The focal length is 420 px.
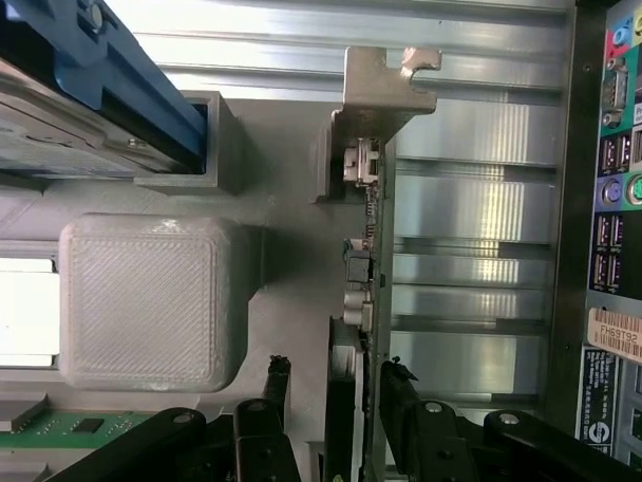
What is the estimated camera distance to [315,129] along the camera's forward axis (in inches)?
8.02

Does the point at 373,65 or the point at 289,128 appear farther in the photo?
the point at 289,128

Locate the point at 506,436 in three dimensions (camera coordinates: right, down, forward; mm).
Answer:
(42, 44, 92)

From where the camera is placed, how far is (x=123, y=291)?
0.06 metres

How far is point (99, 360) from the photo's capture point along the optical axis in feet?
0.21

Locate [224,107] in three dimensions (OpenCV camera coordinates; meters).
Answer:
(-0.040, -0.055, 0.171)

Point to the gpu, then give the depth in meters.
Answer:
(363, 294), 0.130 meters

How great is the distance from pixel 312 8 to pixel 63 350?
0.653ft

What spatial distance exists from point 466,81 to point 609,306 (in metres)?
0.12

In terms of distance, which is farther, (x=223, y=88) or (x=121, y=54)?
(x=223, y=88)

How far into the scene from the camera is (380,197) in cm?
12.9

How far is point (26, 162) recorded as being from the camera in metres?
0.15

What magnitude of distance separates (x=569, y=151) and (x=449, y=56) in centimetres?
7.5

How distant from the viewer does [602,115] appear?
19.2 centimetres

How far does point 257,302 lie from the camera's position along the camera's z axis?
205 mm

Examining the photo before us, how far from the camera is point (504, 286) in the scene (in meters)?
0.21

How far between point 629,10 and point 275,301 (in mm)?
205
